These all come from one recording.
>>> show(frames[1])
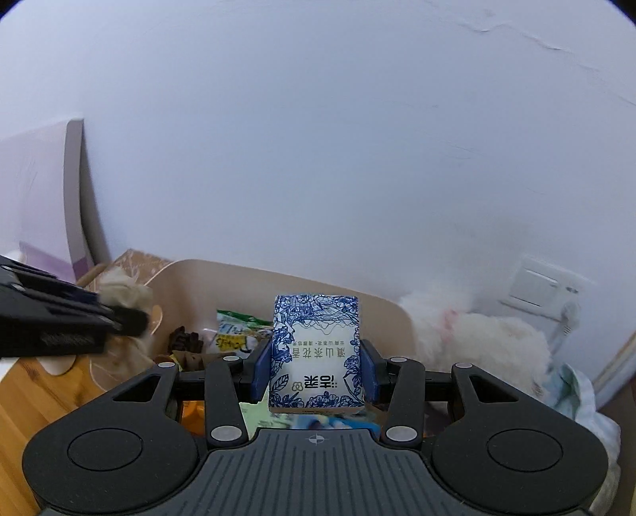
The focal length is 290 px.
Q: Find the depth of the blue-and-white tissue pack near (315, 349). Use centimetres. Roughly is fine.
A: About 12 centimetres.
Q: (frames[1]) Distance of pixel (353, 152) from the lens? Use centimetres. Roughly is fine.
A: About 32 centimetres.
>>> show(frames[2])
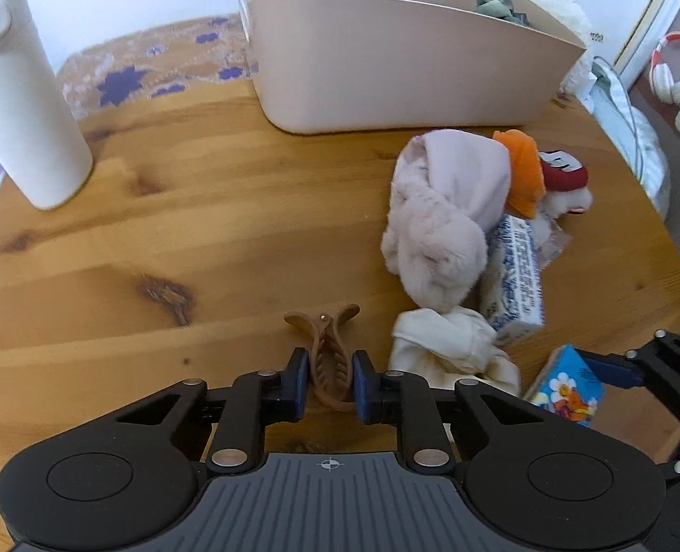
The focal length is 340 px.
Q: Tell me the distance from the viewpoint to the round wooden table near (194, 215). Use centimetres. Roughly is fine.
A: About 20 centimetres.
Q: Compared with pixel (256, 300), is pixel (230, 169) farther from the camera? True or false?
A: True.
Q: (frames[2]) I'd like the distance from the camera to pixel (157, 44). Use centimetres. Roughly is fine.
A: About 30 centimetres.
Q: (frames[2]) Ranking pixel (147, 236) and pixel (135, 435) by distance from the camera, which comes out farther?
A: Pixel (147, 236).
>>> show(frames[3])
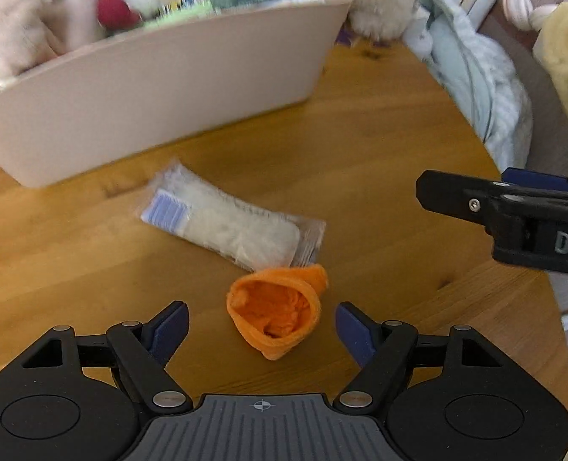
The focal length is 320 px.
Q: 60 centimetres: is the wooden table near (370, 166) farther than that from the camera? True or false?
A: False.
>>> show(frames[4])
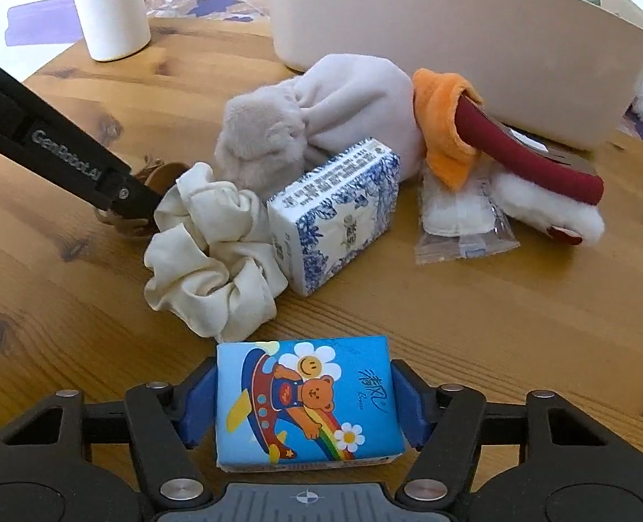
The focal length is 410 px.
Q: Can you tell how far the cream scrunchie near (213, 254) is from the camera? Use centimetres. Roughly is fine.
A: About 17 centimetres.
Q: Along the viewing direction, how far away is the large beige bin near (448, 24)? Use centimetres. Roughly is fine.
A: About 21 centimetres.
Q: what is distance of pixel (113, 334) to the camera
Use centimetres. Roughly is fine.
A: About 16 centimetres.
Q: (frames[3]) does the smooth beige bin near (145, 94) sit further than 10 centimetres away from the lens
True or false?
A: True.
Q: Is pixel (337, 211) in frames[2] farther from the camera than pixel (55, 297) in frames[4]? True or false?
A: True.
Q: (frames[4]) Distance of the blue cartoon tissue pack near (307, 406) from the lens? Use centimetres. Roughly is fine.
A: About 11 centimetres.
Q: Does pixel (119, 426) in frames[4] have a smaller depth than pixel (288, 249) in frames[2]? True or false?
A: True.
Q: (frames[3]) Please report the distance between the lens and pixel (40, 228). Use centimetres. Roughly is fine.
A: About 20 centimetres.
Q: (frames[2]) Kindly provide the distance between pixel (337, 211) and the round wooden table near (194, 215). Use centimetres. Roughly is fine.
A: About 9 centimetres.
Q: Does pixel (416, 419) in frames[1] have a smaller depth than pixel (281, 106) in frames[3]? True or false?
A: True.
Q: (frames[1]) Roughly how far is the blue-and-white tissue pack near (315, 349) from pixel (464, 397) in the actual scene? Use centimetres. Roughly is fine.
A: About 7 centimetres.
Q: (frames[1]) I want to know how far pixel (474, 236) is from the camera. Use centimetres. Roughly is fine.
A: About 35 centimetres.
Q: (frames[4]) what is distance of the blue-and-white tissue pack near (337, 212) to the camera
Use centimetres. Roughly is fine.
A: About 17 centimetres.
